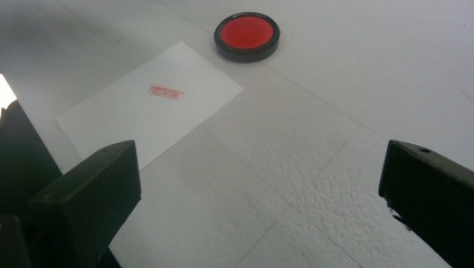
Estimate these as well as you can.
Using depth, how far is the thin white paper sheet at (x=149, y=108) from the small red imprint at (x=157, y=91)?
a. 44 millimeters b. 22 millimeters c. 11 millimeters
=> b
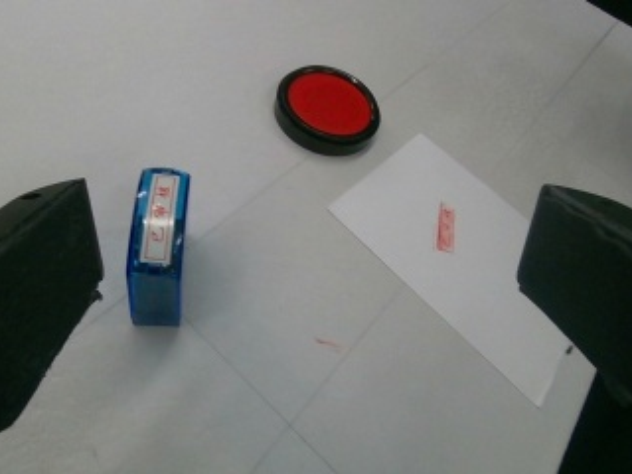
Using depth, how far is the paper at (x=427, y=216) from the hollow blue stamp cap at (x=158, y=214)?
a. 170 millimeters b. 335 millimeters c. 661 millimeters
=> a
